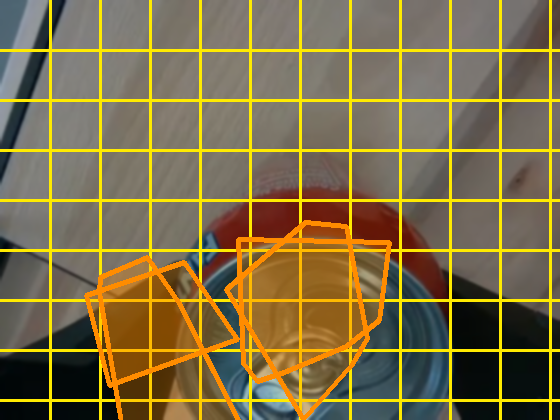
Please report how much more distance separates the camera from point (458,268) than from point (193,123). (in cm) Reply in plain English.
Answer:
Behind point (193,123), at a greater camera distance, sits point (458,268), by 7.1 centimeters.
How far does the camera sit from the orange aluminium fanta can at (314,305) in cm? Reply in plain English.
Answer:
The orange aluminium fanta can at (314,305) lies at roughly 7.4 centimeters from the camera.
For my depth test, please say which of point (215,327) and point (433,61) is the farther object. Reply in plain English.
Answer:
Out of point (215,327) and point (433,61), the one further from the camera is point (433,61).
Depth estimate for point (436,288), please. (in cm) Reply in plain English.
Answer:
From the lens, point (436,288) is about 7.7 centimeters away.
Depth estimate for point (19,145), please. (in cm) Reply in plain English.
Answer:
In this image, the depth of point (19,145) is roughly 19.9 centimeters.
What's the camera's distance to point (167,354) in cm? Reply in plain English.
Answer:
The camera is separated from point (167,354) by 8.4 centimeters.
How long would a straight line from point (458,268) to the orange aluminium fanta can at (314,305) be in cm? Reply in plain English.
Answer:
The straight-line distance between point (458,268) and the orange aluminium fanta can at (314,305) is 22.7 centimeters.
